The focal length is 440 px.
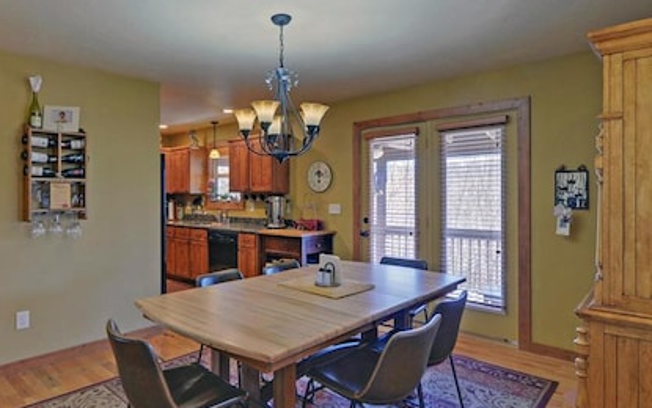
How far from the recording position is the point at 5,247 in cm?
306

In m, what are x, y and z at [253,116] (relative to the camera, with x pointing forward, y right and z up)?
(2.90, -0.50, 0.58)

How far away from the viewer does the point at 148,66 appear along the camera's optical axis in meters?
3.54

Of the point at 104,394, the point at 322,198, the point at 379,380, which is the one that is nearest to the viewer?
the point at 379,380

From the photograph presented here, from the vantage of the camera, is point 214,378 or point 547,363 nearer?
point 214,378

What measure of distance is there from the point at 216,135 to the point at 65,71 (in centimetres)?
334

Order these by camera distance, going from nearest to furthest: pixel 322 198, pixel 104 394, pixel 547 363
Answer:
1. pixel 104 394
2. pixel 547 363
3. pixel 322 198

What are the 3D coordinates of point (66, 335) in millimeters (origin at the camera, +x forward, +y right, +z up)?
(3419, -2171, -1097)

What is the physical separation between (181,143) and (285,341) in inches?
250

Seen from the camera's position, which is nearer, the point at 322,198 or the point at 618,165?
the point at 618,165

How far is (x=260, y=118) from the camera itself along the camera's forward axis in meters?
2.72

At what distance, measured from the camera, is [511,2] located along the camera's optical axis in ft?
8.66

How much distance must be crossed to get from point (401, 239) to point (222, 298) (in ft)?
8.75

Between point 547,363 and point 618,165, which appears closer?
point 618,165

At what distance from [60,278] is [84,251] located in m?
0.28

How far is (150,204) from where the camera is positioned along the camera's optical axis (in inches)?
159

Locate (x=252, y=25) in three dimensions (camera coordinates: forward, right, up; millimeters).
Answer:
(2783, -488, 1141)

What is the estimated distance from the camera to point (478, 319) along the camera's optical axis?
4.23 m

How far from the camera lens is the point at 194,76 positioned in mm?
3871

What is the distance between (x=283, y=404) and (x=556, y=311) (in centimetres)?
279

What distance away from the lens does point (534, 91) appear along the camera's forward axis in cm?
390

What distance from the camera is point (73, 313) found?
3461mm

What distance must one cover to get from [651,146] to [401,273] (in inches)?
63.9
